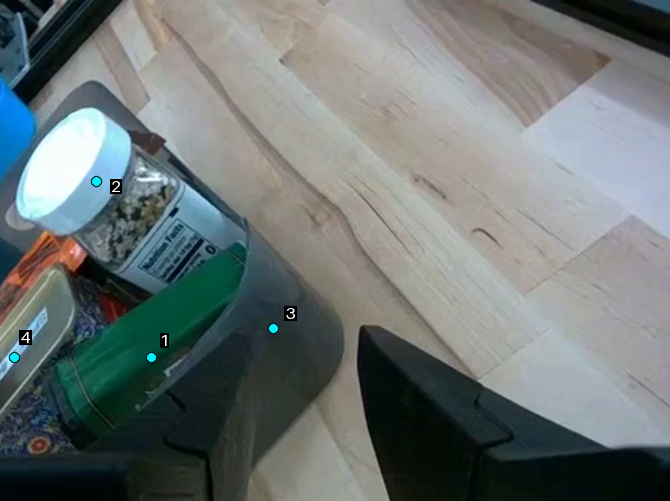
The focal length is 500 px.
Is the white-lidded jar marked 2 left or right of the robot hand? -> left
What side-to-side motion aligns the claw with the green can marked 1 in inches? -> 1.9 left
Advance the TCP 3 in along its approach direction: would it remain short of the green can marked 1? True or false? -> False.
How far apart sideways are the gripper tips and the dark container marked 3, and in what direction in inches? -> 0.4 left
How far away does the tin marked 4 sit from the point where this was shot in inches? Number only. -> 7.2
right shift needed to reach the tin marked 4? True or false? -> False.
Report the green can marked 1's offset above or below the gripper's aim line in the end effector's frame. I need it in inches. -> 0.9 down
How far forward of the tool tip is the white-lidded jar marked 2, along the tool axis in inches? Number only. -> 2.5
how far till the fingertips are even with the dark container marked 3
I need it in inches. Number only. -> 1.8
